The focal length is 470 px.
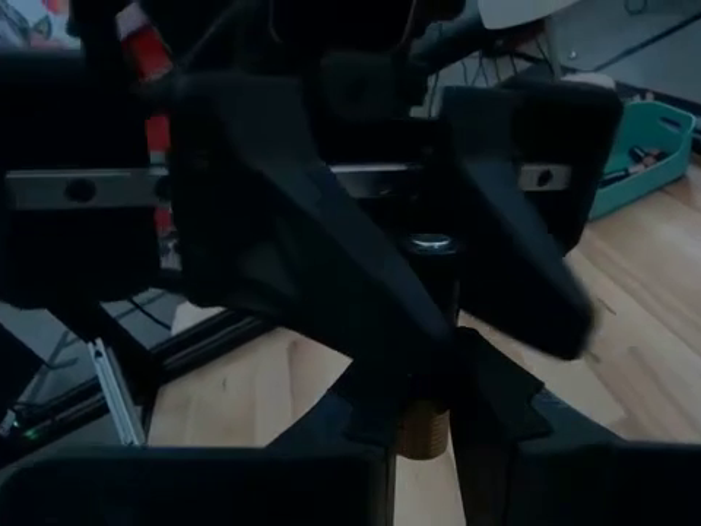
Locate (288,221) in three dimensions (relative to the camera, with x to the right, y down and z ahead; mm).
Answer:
(-12, -8, 93)

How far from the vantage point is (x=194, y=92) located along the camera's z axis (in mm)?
98

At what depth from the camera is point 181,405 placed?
1.949 feet

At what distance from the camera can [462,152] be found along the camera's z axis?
0.387 ft

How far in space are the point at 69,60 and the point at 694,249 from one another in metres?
0.496

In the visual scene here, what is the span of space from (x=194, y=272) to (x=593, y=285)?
0.426 metres

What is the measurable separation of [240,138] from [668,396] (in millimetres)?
372

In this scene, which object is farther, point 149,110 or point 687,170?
point 687,170

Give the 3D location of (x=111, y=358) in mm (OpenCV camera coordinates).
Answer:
(-295, 118, 592)

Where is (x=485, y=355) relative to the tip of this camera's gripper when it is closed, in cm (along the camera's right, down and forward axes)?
(1.1, -0.2, -2.1)

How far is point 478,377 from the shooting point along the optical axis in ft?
0.256

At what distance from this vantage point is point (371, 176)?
0.135 m

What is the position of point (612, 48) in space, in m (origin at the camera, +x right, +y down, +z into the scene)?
(1.529, -1.249, 2.714)

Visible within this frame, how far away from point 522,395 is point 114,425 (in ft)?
2.221

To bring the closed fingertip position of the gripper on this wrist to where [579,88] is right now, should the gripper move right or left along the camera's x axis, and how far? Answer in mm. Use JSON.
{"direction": "right", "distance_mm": 56}

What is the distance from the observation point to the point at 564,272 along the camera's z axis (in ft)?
0.283

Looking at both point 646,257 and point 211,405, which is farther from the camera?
point 211,405

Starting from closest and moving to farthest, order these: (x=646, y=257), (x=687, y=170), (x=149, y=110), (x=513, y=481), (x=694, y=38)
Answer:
1. (x=513, y=481)
2. (x=149, y=110)
3. (x=646, y=257)
4. (x=687, y=170)
5. (x=694, y=38)

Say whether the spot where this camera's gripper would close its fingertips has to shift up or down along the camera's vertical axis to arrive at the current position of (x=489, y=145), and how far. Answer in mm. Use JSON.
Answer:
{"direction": "up", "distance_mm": 50}

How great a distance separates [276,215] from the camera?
3.77 inches

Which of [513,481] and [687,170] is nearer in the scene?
[513,481]

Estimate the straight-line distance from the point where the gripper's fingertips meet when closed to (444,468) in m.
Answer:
0.311

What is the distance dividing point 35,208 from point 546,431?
4.58 inches

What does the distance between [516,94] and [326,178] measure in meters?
0.069

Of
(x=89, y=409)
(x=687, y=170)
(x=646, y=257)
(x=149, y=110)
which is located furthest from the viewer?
(x=89, y=409)

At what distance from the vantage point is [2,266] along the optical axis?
0.373 ft

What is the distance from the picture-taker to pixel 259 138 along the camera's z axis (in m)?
0.102
